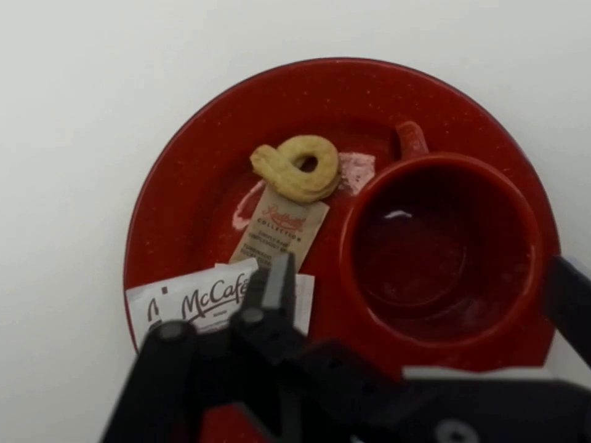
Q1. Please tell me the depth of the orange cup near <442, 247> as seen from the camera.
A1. Maybe 27.3 centimeters.

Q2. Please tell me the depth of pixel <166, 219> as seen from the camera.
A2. Maybe 28.9 centimeters.

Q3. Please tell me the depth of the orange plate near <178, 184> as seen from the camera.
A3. Maybe 28.7 centimeters.

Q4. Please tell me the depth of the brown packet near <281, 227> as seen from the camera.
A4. Maybe 28.7 centimeters.

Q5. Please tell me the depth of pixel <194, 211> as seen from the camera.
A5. Maybe 29.2 centimeters.

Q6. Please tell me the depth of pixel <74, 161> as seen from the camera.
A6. Maybe 30.9 centimeters.

